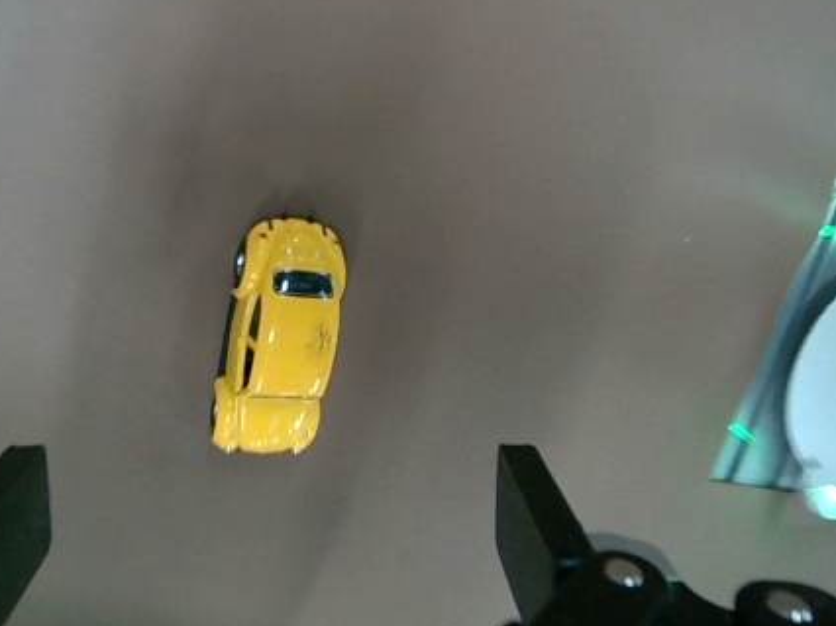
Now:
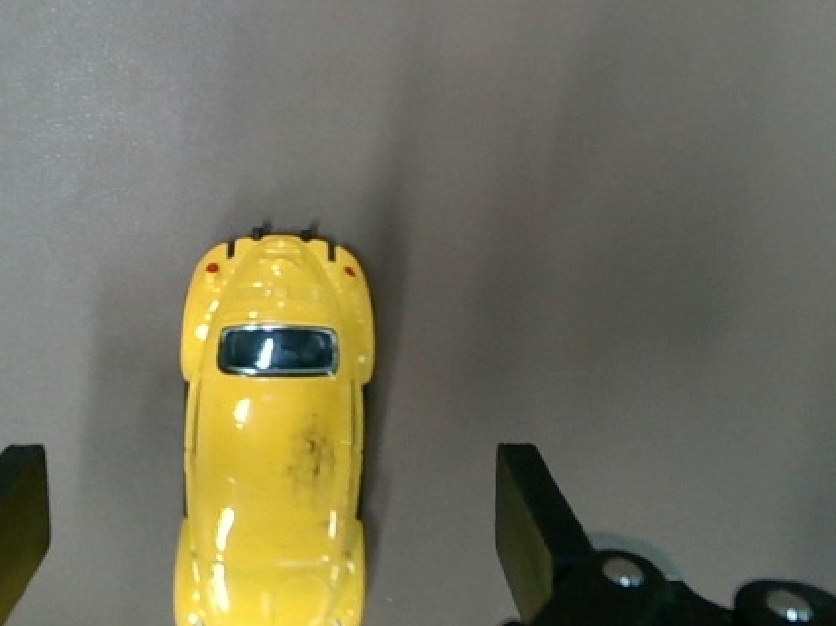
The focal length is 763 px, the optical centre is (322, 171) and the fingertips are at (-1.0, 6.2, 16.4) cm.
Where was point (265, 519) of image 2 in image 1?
[292, 370]
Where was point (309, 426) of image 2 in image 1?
[319, 324]
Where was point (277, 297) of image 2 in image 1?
[299, 254]
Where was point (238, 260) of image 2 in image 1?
[275, 231]
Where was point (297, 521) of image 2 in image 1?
[308, 372]
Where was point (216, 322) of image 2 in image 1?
[269, 267]
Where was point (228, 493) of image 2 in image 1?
[273, 354]
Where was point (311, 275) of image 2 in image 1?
[315, 243]
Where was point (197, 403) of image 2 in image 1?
[256, 308]
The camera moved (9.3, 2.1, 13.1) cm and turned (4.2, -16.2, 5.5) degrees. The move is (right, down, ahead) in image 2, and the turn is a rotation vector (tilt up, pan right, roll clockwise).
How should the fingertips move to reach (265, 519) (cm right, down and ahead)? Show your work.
Match in image 1: (292, 370)
Lens distortion: small
Corrected for the turn = (292, 370) rotated by (-4.2, 16.2, -5.5) degrees = (537, 430)
Disparity in x = 537 - 265 = 272 px
Pixels from centre = 537 - 322 = 215 px
Depth = (focal length * move right - pixels from centre * move ahead) / disparity = (763 * 9.3 - 215 * 13.1) / 272 = (7095.9 - 2816.5) / 272 = 4279.4 / 272 = 15.7 cm
Right of the camera = (x - centre x) * depth / focal length = (265 - 322) * 15.7 / 763 = -1.2 cm
Down from the camera = (y - centre y) * depth / focal length = (519 - 171) * 15.7 / 763 = 7.2 cm
Offset = (right, down, depth) - fingertips = (-1.2, 7.2, 15.7) - (-1.0, 6.2, 16.4) = (-0.2, 1.0, -0.7) cm
Between the fingers? yes
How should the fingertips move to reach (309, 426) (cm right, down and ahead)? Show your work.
Match in image 1: (319, 324)
Lens distortion: small
Corrected for the turn = (319, 324) rotated by (-4.2, 16.2, -5.5) degrees = (561, 380)
Disparity in x = 561 - 309 = 252 px
Pixels from centre = 561 - 322 = 239 px
Depth = (focal length * move right - pixels from centre * move ahead) / disparity = (763 * 9.3 - 239 * 13.1) / 252 = (7095.9 - 3130.9) / 252 = 3965 / 252 = 15.7 cm
Right of the camera = (x - centre x) * depth / focal length = (309 - 322) * 15.7 / 763 = -0.3 cm
Down from the camera = (y - centre y) * depth / focal length = (426 - 171) * 15.7 / 763 = 5.2 cm
Offset = (right, down, depth) - fingertips = (-0.3, 5.2, 15.7) - (-1.0, 6.2, 16.4) = (0.7, -1.0, -0.7) cm
Between the fingers? yes
